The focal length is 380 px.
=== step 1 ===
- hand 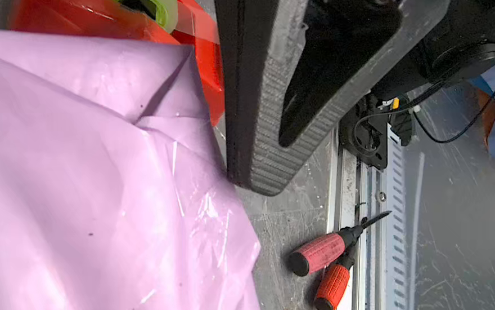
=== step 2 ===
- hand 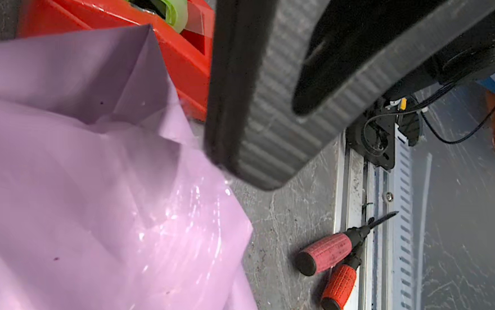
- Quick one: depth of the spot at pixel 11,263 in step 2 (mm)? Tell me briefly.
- Somewhere near 71 mm.
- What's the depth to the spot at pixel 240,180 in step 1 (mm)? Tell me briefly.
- 117 mm.
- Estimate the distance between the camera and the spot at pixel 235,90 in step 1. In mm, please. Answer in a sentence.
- It's 115 mm away.
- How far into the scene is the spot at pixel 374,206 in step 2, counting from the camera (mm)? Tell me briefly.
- Close to 417 mm.
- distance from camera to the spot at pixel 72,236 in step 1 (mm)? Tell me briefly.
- Around 78 mm.
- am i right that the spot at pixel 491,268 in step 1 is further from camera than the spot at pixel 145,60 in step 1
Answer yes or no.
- Yes.
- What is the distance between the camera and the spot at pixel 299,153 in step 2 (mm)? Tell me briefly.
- Around 79 mm.
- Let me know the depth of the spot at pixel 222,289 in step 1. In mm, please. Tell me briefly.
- Close to 100 mm.
